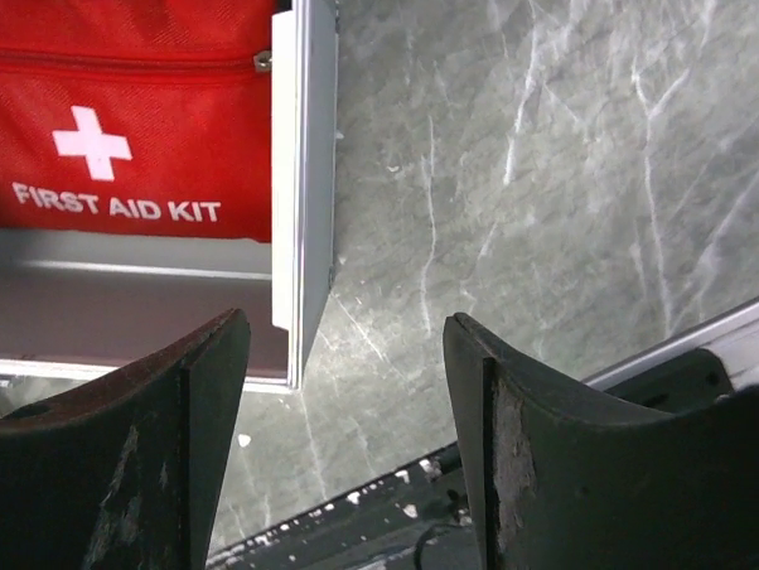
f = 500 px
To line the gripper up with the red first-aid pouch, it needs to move 11.2 centimetres to the left.
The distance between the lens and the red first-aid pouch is 22.3 centimetres.
